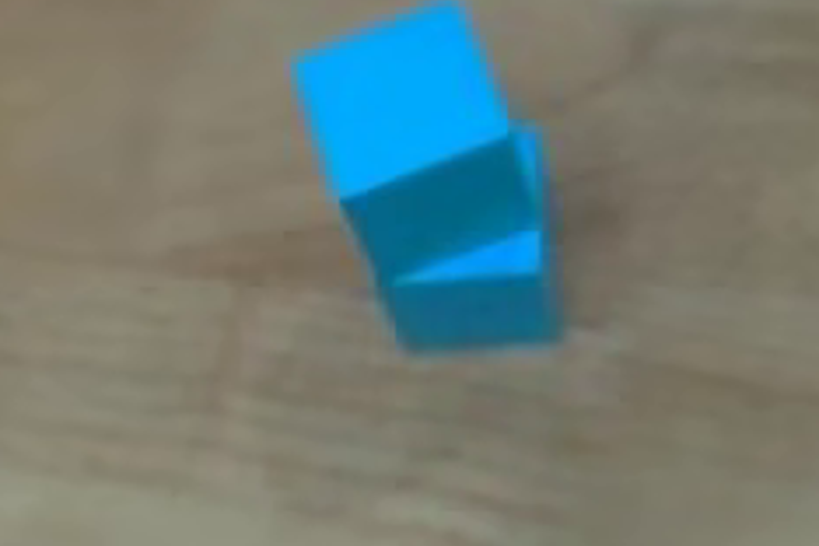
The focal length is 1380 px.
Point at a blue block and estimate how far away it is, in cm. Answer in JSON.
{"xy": [407, 117], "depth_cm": 22.1}
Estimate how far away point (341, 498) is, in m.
0.258
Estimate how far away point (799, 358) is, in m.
0.250
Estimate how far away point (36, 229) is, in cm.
30.1
